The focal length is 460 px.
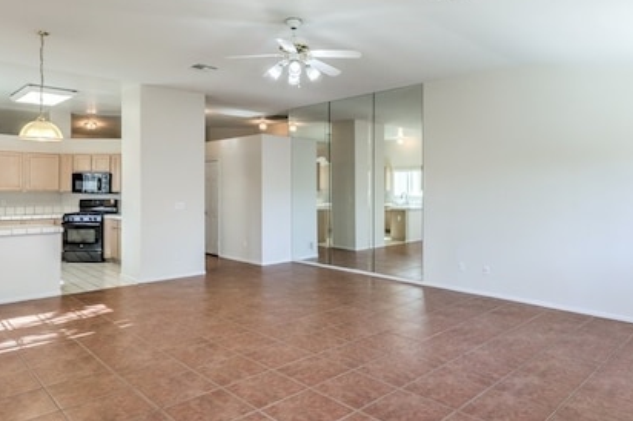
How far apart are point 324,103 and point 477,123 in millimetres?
3312

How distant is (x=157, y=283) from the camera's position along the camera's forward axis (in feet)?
23.3

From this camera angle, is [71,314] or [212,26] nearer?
[212,26]

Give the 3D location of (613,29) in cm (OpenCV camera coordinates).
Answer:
(254, -153, 393)

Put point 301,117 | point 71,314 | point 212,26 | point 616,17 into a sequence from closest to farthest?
point 616,17 → point 212,26 → point 71,314 → point 301,117

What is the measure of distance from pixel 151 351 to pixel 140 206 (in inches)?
133

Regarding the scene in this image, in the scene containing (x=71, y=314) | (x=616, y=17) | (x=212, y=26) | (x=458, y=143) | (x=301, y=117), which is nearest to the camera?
(x=616, y=17)

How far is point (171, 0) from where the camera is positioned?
3924 millimetres

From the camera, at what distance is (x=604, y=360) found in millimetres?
3831

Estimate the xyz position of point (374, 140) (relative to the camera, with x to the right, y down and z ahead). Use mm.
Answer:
(1059, -1257, 8463)

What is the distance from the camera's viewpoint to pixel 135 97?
7146 mm

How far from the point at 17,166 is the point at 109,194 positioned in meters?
1.72

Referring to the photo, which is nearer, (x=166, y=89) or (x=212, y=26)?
(x=212, y=26)

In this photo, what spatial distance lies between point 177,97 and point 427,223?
434 centimetres

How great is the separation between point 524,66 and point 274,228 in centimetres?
514

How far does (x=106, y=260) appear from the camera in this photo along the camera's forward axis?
9.32 meters

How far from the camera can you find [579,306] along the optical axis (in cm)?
530

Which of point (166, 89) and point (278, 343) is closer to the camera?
point (278, 343)

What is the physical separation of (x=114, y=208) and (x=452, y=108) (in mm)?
7221

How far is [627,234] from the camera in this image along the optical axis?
495 cm

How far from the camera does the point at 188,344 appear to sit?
170 inches

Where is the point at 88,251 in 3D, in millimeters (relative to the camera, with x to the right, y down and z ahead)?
(-4415, 807, 9177)

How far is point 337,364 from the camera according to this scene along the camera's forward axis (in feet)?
12.4
